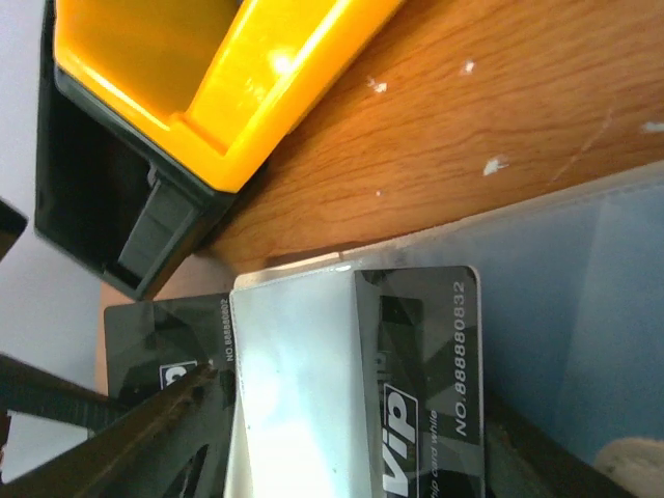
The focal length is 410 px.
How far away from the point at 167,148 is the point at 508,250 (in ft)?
0.352

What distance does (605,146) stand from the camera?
0.256 ft

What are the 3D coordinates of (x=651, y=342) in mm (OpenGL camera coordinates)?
(53, -16, -67)

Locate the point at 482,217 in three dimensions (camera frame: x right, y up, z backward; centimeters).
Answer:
(3.6, 0.7, -9.7)

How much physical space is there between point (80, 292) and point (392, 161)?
0.541 metres

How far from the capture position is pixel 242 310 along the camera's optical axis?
150mm

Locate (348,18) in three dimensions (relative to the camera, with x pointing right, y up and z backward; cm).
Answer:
(0.4, 5.2, -9.1)

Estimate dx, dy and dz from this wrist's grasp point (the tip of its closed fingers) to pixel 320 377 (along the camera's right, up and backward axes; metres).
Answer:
(-0.005, -0.006, -0.026)

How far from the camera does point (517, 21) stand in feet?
0.305

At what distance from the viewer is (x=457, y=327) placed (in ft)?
0.237

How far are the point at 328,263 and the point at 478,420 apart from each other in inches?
2.79

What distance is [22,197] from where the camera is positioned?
494 millimetres

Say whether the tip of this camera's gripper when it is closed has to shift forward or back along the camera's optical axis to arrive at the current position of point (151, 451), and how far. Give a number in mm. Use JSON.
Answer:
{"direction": "back", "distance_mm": 31}

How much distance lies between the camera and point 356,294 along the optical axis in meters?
0.104

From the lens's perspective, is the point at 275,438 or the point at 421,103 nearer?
the point at 421,103

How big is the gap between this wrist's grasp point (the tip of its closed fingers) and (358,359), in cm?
1.6

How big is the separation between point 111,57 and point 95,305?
1.640 ft

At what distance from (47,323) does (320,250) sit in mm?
512

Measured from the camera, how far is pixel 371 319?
0.096 m

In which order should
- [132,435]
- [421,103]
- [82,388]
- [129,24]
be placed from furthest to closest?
[82,388]
[129,24]
[421,103]
[132,435]

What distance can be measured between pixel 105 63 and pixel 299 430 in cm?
12.8

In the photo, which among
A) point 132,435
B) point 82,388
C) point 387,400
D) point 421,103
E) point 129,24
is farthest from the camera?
point 82,388

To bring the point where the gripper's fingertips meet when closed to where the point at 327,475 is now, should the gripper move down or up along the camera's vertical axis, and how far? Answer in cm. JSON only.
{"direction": "down", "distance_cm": 3.5}

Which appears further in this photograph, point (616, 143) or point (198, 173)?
point (198, 173)

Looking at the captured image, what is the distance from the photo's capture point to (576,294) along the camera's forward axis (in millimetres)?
75

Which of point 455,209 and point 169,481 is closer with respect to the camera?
point 169,481

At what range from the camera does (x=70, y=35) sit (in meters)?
0.121
